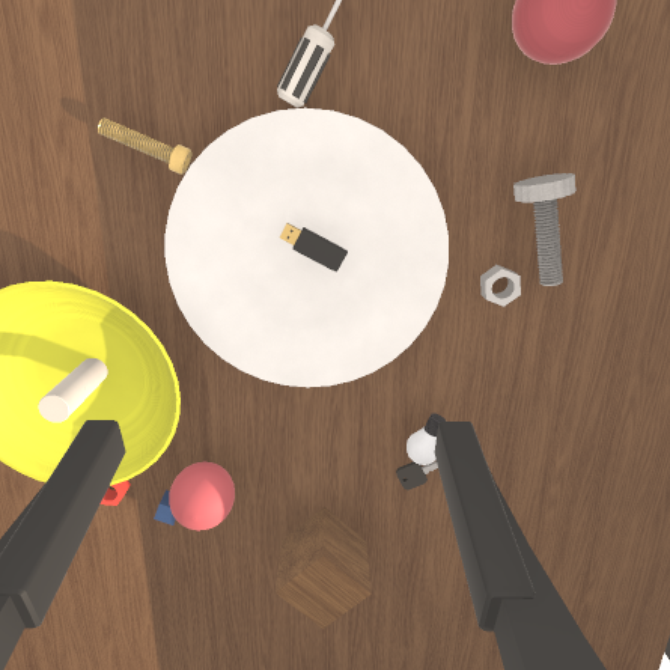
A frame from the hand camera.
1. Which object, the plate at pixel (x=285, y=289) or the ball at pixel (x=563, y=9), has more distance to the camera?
the plate
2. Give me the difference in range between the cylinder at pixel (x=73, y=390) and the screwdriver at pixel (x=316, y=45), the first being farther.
54 millimetres
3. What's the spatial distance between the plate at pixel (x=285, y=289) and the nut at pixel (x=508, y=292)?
170 millimetres
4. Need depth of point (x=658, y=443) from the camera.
435 millimetres
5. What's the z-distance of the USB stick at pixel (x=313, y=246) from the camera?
355 millimetres
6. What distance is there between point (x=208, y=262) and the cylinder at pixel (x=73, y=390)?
133 millimetres
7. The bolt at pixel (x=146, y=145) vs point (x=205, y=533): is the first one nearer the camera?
yes
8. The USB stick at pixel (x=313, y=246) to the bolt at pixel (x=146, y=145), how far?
134 millimetres
